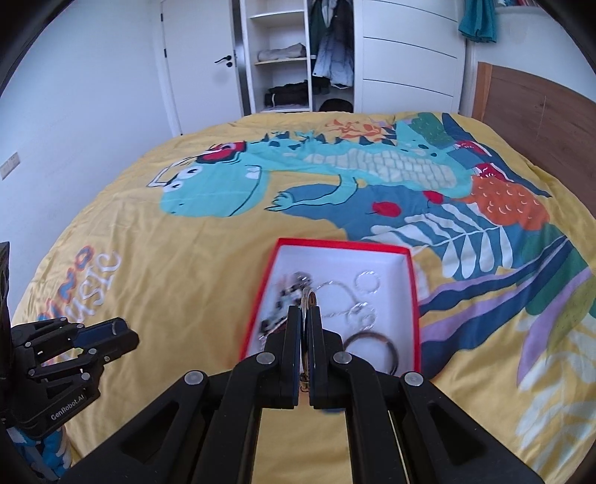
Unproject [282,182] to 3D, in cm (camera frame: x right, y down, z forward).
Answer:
(-5.1, -17.6, 54.2)

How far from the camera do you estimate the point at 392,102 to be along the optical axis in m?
1.143

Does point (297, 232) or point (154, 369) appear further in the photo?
point (297, 232)

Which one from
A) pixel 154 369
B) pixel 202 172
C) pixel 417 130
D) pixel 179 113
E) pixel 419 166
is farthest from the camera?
pixel 179 113

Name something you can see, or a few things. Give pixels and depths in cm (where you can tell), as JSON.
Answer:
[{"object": "wooden headboard", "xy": [539, 107]}, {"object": "white door", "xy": [202, 66]}, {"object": "open wardrobe", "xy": [294, 55]}, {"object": "bedspread", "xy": [186, 241], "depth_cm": 41.7}]

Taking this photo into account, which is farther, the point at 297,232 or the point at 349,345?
the point at 297,232

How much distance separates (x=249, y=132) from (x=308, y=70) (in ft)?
2.468

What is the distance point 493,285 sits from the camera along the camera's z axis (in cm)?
28.8

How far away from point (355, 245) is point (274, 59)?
150.2cm

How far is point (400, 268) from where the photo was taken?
0.329 m

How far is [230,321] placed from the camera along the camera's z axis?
30.5cm

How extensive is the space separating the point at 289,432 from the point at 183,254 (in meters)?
0.351

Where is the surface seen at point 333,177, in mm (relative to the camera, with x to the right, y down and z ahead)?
(75, -186, 536)

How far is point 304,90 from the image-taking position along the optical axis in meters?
1.280

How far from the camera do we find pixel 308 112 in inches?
39.43

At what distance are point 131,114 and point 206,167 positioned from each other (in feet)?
5.510

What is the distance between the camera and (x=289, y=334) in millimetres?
96

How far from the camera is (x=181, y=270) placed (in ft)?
1.216
